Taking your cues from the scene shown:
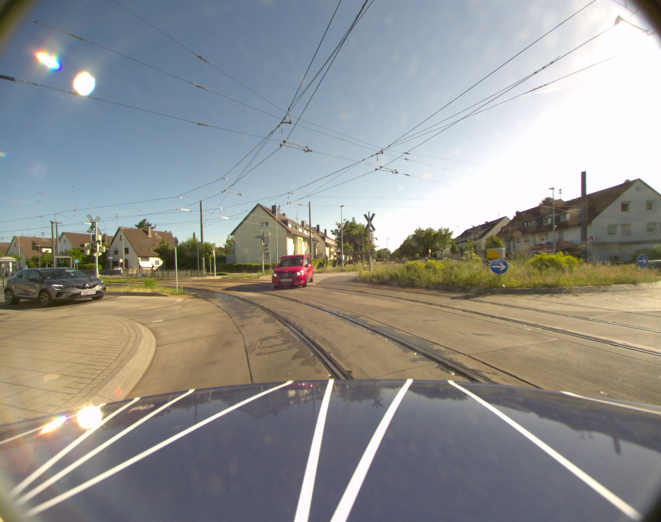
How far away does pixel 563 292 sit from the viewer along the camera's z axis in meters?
7.97

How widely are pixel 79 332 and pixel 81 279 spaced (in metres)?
7.62

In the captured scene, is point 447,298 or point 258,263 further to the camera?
point 258,263

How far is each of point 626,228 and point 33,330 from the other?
50.4 m

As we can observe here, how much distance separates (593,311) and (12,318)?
16.9m

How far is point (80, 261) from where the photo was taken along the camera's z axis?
4152cm

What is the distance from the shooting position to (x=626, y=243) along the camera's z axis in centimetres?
2846

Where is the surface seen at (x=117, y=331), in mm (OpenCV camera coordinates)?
(-5061, 1611, 5487)

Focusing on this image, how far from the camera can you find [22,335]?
5263 mm

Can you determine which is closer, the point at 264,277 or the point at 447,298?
the point at 447,298

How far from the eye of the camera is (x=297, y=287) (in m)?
14.0

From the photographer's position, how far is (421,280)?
11520 mm

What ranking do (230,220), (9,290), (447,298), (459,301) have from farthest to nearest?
(230,220) → (9,290) → (447,298) → (459,301)

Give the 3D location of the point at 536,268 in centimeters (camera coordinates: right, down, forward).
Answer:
(848, 18, 963)

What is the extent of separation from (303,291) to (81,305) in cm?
985

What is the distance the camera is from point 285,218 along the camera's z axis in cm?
4874

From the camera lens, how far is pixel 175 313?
317 inches

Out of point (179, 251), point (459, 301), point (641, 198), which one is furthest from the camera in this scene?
point (179, 251)

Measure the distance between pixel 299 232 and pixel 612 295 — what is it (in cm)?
4209

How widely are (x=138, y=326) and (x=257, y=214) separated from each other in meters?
37.2

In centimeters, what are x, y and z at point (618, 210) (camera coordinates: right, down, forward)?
(3627, -664, 2933)

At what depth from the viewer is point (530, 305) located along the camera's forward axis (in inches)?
274

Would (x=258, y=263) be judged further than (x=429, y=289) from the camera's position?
Yes
